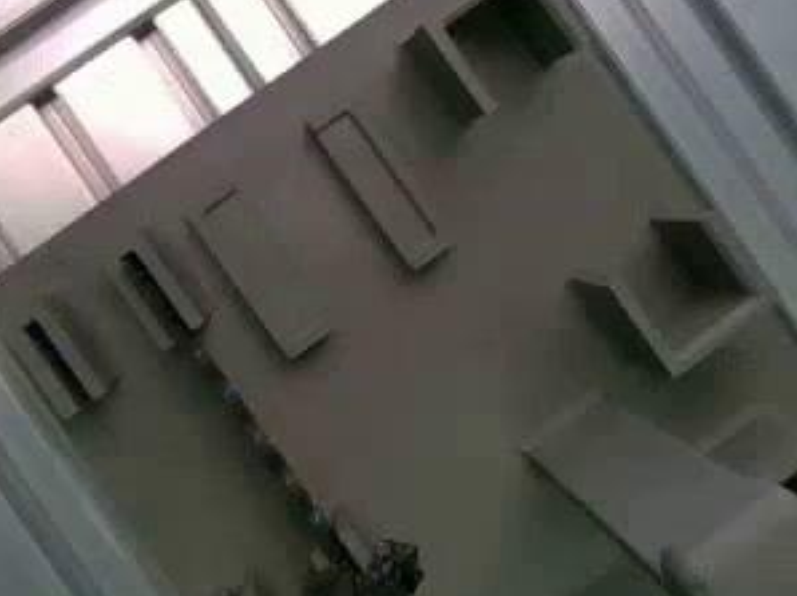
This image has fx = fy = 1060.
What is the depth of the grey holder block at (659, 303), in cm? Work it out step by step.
True size ≈ 4.4 cm
Edges: (612, 338), (727, 254)
Size in the image = √((727 - 612)² + (338 - 254)²) = 142 px
Depth = focal length · true size / size in the image = 1060 · 4.4 / 142 = 32.8 cm
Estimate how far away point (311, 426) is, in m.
0.333
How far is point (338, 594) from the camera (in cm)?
14.9
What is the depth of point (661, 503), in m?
0.241
